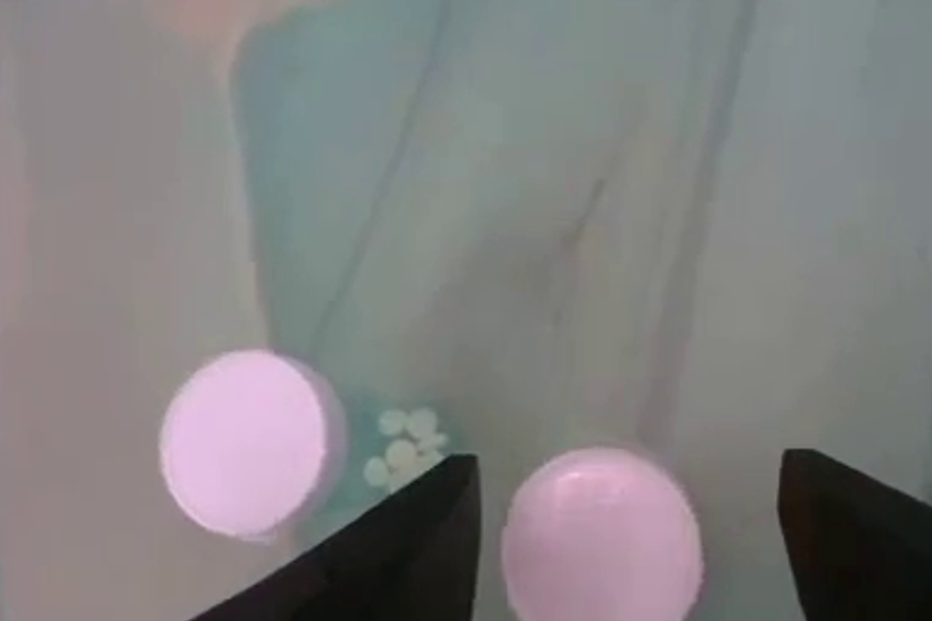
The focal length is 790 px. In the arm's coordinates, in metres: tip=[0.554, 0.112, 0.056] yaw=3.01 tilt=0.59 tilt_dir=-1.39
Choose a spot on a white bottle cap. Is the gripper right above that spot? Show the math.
White bottle cap: at (603, 549)
Where the gripper would land: (625, 487)
Offset right in the picture ~ -0.001 m
Offset up in the picture ~ -0.008 m
Picture right, in the arm's axes = (cos(yaw), sin(yaw)) = (cos(3.01), sin(3.01)) = (-0.991, 0.131)
Picture up, in the arm's axes = (-sin(yaw), cos(yaw)) = (-0.131, -0.991)
Move = offset right * picture right + offset up * picture up = -0.001 * (-0.991, 0.131) + (-0.008) * (-0.131, -0.991) = (0.002, 0.008) m
Target = tip + move = (0.554, 0.112) + (0.002, 0.008) = (0.556, 0.120) m
Distance to move = sqrt(0.002**2 + 0.008**2) = 0.008 m
Lined up (within 0.02 m)? 0.008 < 0.02, so yes
